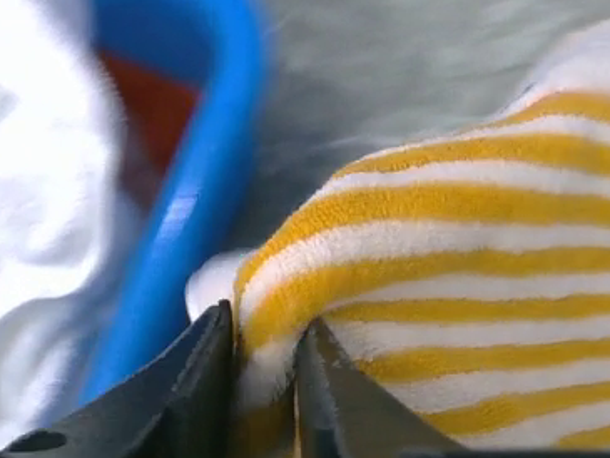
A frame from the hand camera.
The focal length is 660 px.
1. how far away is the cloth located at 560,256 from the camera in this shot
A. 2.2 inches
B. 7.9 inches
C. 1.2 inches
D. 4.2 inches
B
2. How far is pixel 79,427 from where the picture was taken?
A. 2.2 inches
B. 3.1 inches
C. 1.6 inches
B
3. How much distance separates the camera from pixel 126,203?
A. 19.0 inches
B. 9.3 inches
B
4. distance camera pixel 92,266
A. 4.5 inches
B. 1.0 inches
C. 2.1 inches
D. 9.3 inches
D
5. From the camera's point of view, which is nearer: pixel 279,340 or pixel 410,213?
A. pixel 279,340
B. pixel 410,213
A
